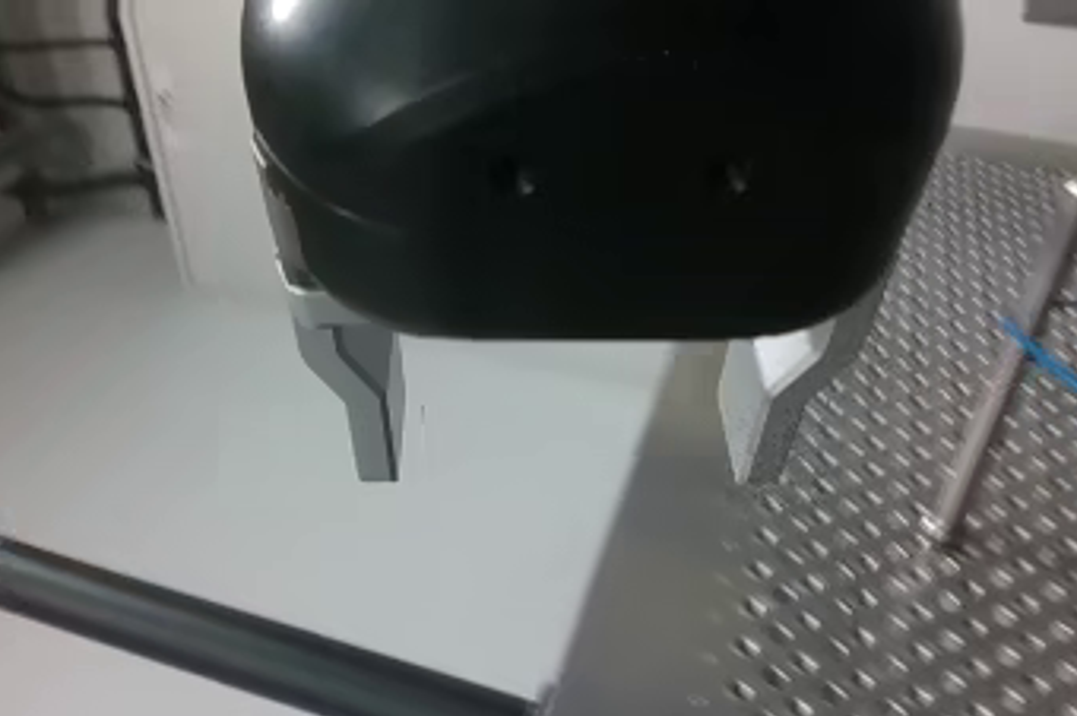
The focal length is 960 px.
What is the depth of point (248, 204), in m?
1.609
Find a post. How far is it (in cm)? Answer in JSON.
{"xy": [996, 394], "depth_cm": 35.9}
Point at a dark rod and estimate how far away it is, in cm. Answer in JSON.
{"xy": [175, 622], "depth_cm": 39.6}
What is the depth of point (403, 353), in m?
1.646
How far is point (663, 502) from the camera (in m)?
0.418
